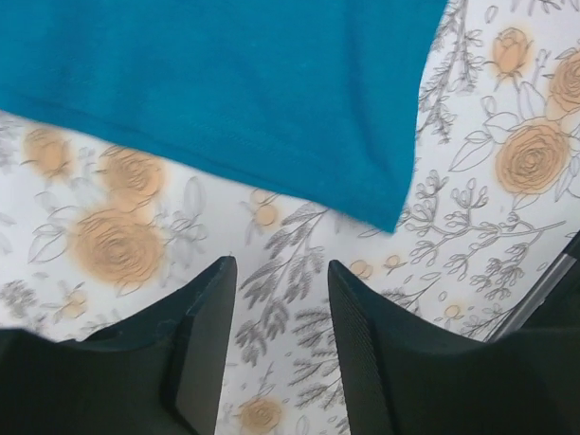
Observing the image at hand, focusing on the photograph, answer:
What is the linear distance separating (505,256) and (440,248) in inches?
1.64

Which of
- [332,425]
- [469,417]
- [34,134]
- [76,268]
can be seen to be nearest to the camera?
[469,417]

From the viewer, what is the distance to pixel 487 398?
0.038 meters

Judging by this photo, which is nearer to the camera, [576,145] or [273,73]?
[273,73]

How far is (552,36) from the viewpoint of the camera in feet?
0.576

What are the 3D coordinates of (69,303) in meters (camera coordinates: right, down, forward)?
(-0.119, 0.047, 0.197)

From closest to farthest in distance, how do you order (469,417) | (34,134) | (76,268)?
(469,417) < (34,134) < (76,268)

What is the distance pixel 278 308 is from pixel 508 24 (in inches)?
7.14

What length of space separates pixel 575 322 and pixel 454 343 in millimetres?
232

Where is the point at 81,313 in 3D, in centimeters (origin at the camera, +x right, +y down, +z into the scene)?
(-11.4, 5.3, 20.0)

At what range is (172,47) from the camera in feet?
0.518

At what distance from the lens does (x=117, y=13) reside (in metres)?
0.151

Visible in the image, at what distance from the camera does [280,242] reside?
0.197 metres

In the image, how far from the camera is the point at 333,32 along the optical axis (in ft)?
0.538

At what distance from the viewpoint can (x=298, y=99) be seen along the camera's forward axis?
172mm

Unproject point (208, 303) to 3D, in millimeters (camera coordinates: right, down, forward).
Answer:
(-21, 22, 96)

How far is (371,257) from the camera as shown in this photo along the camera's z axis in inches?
8.13

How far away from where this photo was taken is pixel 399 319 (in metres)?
0.085

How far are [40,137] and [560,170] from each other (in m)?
0.262

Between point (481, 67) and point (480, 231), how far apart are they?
0.086 metres

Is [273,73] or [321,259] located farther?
[321,259]

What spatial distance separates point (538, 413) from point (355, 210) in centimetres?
16.5

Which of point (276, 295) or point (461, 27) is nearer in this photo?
point (461, 27)
